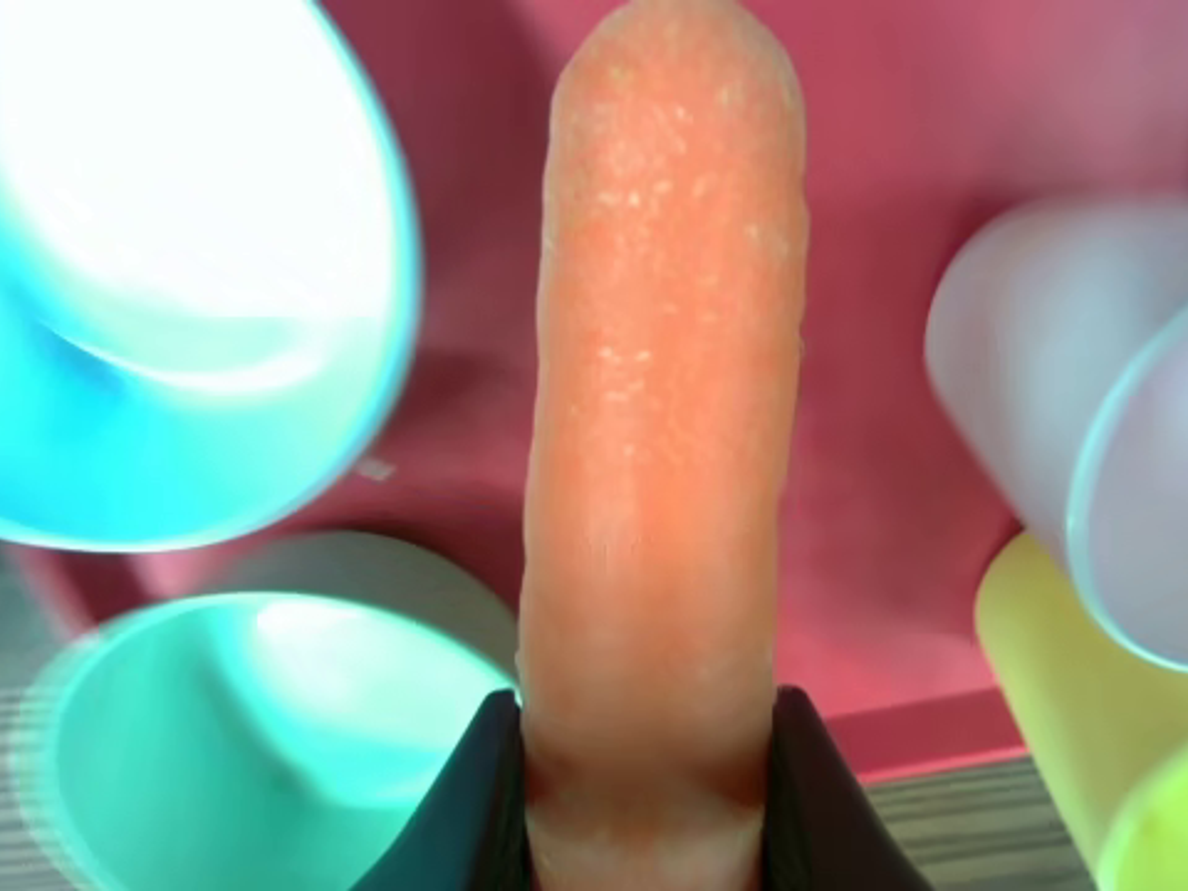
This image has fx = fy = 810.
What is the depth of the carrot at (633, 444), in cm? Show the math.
True size ≈ 2.4 cm
Edge pixels: (534, 439), (786, 454)
Apparent size = √((786 - 534)² + (454 - 439)²) = 252 px
Distance from the camera = focal length · true size / apparent size = 810 · 2.4 / 252 = 7.7 cm
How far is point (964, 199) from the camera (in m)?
0.180
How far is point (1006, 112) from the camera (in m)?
0.173
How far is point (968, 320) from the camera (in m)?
0.161
